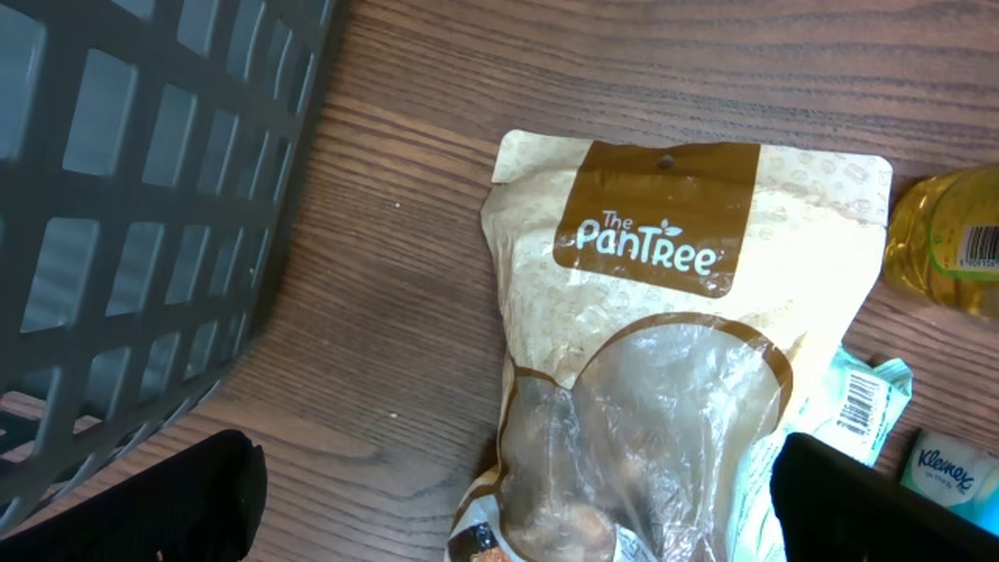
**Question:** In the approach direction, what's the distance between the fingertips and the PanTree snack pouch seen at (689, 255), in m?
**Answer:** 0.11 metres

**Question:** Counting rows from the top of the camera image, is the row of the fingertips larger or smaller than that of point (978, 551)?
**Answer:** smaller

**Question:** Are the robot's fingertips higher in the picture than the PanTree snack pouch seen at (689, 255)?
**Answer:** no

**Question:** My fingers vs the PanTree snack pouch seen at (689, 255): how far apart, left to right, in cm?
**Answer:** 7 centimetres right

